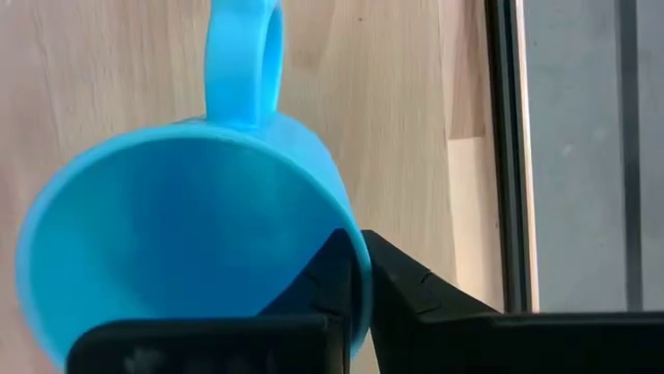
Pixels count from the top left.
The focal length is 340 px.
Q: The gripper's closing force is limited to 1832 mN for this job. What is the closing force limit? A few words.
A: 1832 mN
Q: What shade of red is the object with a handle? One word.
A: Blue
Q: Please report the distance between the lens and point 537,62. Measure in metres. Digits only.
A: 1.326
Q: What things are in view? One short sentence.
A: A blue mug, a black gripper, a light wood surface and a grey panel with a black edge are in view.
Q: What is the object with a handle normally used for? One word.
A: Drinking
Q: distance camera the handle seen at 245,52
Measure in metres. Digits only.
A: 0.091
